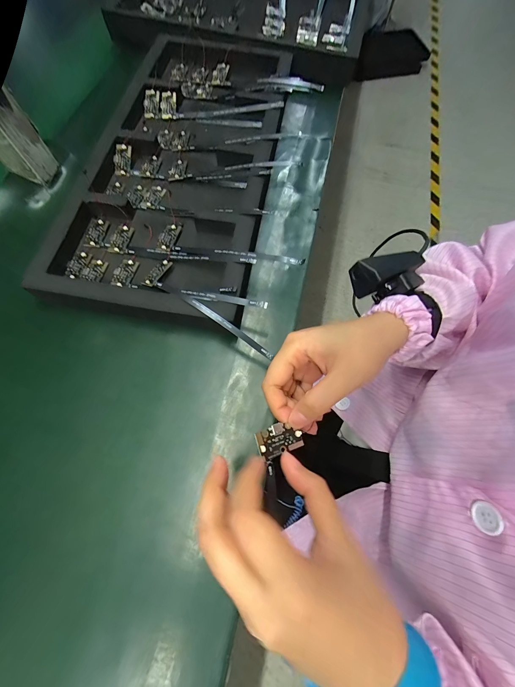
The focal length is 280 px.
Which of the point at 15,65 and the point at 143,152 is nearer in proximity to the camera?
the point at 143,152

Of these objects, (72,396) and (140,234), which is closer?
(72,396)

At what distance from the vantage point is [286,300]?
12.44 inches

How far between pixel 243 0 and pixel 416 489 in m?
0.772

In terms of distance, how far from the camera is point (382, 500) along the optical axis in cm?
31.5

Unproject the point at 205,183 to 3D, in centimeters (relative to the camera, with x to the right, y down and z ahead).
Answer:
(-6.7, -20.7, 36.0)

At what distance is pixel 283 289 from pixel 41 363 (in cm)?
26.7

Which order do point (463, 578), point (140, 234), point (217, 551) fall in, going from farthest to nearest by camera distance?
point (140, 234) → point (463, 578) → point (217, 551)

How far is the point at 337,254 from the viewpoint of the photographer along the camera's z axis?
1.280 m

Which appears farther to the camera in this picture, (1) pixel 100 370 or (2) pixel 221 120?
(2) pixel 221 120

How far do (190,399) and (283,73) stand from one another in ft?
1.533

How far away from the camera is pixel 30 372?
28.3 centimetres

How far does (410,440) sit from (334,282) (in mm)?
1033

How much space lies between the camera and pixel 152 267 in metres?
0.311

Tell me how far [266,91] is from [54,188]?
317mm

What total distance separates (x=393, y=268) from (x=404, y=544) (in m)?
0.237

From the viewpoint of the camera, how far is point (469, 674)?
0.166 metres

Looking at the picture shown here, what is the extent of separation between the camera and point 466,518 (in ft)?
0.654

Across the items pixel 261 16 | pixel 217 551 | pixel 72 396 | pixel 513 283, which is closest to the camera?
pixel 217 551

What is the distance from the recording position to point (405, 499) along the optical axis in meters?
0.248

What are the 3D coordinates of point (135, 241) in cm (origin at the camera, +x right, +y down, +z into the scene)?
(-14.3, -11.9, 32.7)

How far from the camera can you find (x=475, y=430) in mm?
212

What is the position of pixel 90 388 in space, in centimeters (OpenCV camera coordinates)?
(-16.7, 4.5, 27.9)
